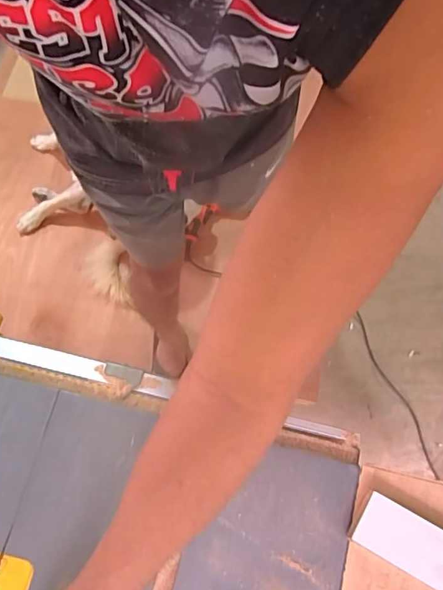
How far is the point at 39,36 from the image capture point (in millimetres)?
277

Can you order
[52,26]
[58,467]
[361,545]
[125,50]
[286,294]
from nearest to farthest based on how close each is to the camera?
[286,294]
[52,26]
[125,50]
[361,545]
[58,467]

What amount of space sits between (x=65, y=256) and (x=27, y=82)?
2.136 ft

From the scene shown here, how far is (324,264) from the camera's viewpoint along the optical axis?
0.236 meters

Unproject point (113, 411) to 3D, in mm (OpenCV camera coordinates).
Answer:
(-115, 128, 475)

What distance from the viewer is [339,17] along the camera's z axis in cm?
18.9

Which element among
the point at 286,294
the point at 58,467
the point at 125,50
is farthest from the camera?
the point at 58,467

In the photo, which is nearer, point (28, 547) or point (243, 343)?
point (243, 343)

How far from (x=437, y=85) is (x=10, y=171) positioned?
1.557 metres

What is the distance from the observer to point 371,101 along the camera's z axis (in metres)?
0.202

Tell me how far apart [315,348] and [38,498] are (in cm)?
34.2

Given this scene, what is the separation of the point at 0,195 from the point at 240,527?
1.381m

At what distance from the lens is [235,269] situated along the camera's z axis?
10.48 inches

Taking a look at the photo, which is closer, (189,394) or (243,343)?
(243,343)

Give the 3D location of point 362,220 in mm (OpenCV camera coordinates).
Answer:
(67, -33, 226)

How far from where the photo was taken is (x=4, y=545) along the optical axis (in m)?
0.422

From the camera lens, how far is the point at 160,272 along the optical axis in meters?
0.804

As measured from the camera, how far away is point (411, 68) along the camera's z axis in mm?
187

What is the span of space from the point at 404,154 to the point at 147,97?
0.710 feet

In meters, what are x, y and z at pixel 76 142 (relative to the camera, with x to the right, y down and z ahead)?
(-0.183, -0.186, 0.615)

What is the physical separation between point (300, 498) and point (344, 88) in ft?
1.207

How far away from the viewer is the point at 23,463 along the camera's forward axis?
45.3 cm
